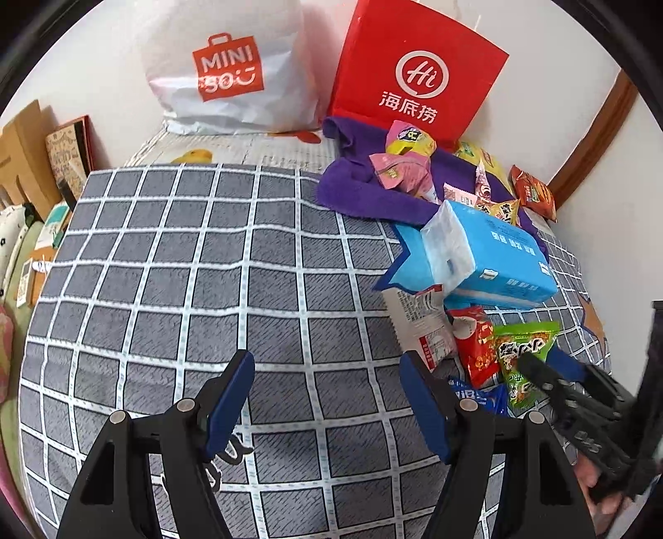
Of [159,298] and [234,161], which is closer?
[159,298]

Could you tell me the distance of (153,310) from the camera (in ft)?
0.487

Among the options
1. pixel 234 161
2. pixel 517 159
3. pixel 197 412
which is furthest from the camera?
pixel 517 159

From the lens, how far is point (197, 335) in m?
0.149

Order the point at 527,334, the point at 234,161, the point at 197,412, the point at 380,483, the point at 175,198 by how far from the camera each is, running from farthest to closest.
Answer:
the point at 234,161
the point at 175,198
the point at 527,334
the point at 380,483
the point at 197,412

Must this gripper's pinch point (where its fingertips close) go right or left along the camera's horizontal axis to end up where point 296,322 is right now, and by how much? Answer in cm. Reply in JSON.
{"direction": "left", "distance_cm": 2.1}

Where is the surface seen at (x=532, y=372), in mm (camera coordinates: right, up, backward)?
(153, -63, -136)

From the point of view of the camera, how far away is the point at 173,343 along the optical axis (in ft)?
0.464

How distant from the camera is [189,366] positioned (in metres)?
0.137

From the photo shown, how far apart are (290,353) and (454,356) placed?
13.1 cm

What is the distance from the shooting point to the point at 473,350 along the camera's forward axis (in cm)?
17.3

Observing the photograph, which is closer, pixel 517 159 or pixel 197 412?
pixel 197 412

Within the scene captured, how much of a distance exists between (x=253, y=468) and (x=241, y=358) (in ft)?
0.241

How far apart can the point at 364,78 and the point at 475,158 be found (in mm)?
267

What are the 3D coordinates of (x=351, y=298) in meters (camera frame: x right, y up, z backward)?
(0.019, -0.008, -0.192)

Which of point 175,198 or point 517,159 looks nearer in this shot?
point 175,198

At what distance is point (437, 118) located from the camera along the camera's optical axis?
12.54 inches

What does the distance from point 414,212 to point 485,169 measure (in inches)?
12.27

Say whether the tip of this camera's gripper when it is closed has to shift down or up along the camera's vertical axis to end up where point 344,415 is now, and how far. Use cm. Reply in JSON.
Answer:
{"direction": "down", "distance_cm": 4.2}

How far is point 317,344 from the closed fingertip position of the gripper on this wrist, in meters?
0.037

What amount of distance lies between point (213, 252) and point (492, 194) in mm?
461

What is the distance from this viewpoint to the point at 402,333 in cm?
16.1

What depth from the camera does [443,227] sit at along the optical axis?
21.9 cm

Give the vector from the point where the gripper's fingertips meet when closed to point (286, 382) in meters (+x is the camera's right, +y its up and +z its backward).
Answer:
(-0.024, -0.023, -0.016)

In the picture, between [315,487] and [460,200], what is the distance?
34.9cm

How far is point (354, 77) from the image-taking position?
27.4cm

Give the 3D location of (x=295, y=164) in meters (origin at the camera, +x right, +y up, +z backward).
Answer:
(-0.038, 0.151, -0.285)
